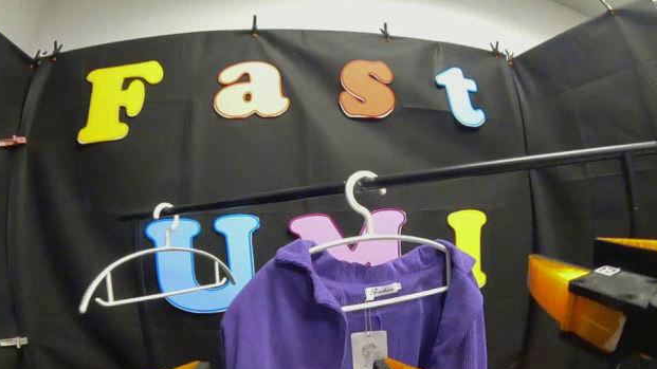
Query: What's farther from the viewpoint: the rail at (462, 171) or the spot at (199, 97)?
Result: Farther: the spot at (199, 97)
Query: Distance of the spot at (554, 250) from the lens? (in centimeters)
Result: 100.4 centimeters.
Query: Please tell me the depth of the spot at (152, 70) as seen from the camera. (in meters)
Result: Roughly 0.965 meters.
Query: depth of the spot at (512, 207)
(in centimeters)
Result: Close to 108.8 centimeters.
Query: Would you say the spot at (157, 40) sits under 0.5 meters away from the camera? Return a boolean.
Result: False
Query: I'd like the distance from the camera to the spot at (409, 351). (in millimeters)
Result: That's 443 millimeters.
